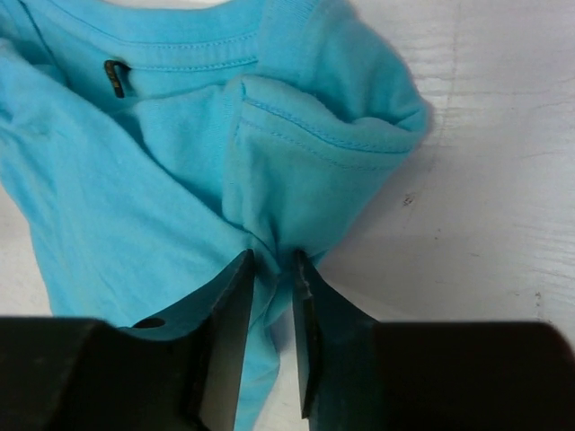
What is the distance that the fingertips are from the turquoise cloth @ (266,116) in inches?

About 2.4 inches

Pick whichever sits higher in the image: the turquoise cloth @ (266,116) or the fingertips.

The turquoise cloth @ (266,116)

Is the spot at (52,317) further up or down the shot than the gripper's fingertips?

Down

